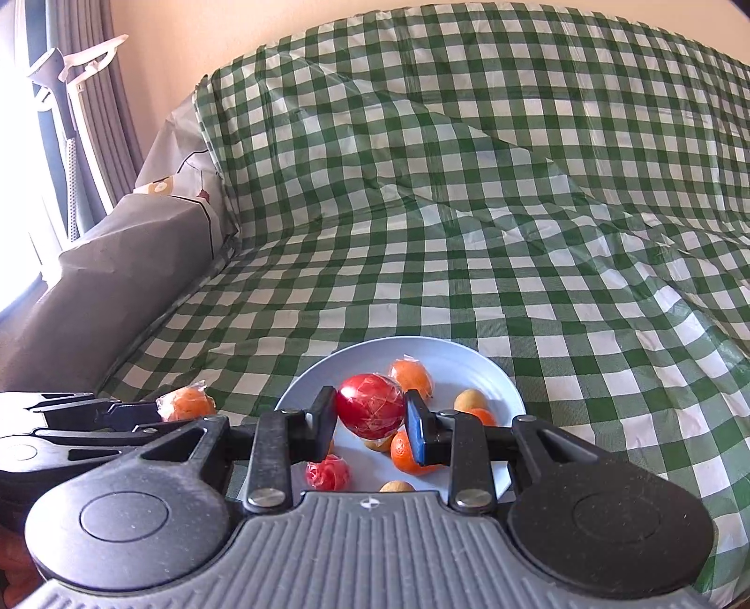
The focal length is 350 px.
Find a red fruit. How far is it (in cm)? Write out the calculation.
Pixel: (371, 409)
Edges: (370, 373), (370, 439)
Apparent size = 439 - 373 = 66 px
True size ≈ 2.7 cm
Depth = focal length * true size / apparent size = 350 * 2.7 / 66 = 14.3 cm
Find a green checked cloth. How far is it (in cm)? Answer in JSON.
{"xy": [516, 182], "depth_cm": 53.7}
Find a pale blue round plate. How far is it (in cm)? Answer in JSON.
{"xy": [457, 368], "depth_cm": 30.6}
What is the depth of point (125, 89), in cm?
75.5
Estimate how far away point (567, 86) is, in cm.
47.1
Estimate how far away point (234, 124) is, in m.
0.621
